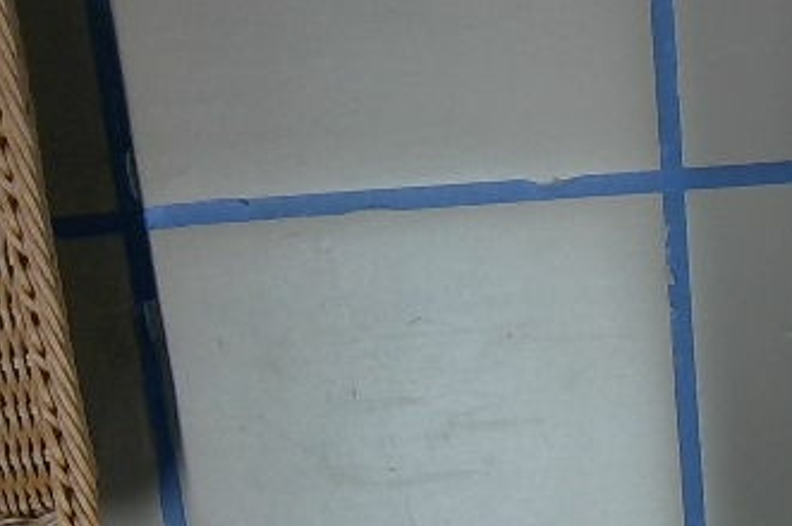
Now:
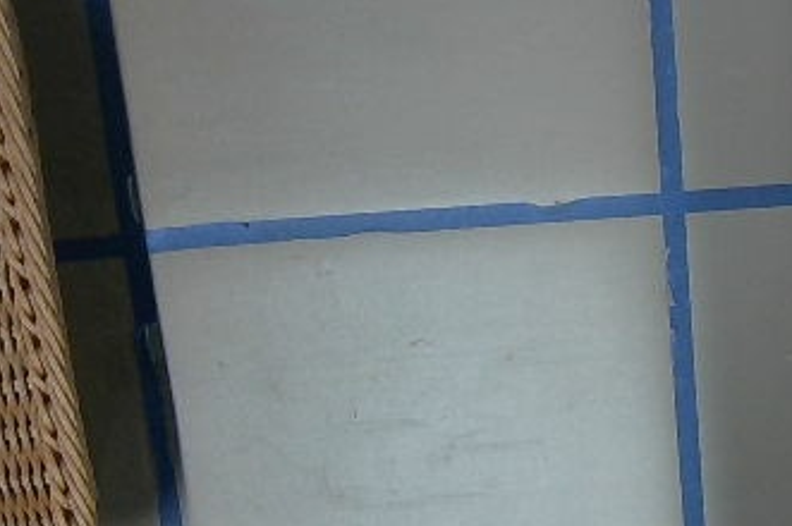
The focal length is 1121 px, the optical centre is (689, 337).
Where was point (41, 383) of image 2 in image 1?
[41, 361]
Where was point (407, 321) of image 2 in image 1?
[407, 299]
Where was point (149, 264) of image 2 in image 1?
[148, 241]
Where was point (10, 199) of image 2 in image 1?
[8, 176]
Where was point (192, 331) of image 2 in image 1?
[191, 308]
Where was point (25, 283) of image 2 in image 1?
[23, 260]
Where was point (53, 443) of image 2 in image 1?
[53, 420]
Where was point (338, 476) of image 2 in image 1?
[338, 454]
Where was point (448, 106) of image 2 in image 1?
[447, 83]
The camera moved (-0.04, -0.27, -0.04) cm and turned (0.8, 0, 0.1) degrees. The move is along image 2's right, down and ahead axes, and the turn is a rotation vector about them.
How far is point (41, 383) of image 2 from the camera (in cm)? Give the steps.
Same point in image 1: (41, 361)
Lens distortion: small
With the camera's turn undone = (41, 361) rotated by (-0.8, 0, -0.1) degrees = (41, 378)
Shift in y = 378 - 383 = -5 px, too small to triangulate
Depth ≈ 44.6 cm
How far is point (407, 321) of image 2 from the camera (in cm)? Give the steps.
Same point in image 1: (407, 299)
Lens distortion: small
With the camera's turn undone = (407, 299) rotated by (-0.8, 0, -0.1) degrees = (407, 315)
Shift in y = 315 - 321 = -6 px, too small to triangulate
Depth ≈ 49.9 cm
